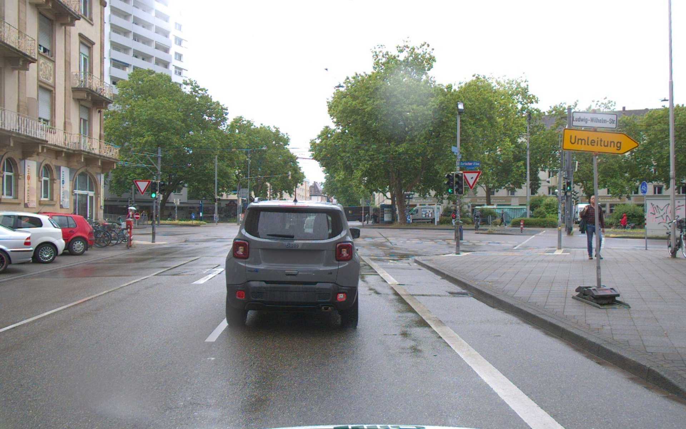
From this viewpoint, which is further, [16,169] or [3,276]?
[16,169]

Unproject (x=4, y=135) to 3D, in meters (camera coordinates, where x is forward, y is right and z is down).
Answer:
(24.57, -14.66, -3.08)

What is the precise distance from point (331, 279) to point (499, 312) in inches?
144

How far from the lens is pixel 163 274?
15150 millimetres

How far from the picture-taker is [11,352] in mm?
6468

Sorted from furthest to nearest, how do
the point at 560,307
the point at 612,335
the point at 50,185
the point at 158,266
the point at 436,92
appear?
1. the point at 436,92
2. the point at 50,185
3. the point at 158,266
4. the point at 560,307
5. the point at 612,335

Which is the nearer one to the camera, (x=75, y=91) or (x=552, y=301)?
(x=552, y=301)

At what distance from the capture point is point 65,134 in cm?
3236

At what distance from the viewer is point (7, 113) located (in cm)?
2659

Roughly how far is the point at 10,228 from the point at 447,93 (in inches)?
2112

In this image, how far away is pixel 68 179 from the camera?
32.8 meters

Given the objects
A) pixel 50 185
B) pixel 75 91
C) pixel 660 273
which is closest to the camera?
pixel 660 273

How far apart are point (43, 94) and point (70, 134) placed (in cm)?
289

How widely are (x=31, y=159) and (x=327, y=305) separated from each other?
2696 centimetres

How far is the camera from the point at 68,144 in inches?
1262

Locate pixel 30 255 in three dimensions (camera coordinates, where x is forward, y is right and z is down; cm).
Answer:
(1556, -858, 113)

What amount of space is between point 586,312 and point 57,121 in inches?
1215

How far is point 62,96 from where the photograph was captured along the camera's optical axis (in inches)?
1271

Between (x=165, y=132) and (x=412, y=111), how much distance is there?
120ft

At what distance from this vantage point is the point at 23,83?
2787 centimetres

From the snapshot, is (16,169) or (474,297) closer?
(474,297)

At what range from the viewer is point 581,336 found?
713cm

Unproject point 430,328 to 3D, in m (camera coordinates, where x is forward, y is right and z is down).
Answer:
(7.86, 1.11, 1.52)
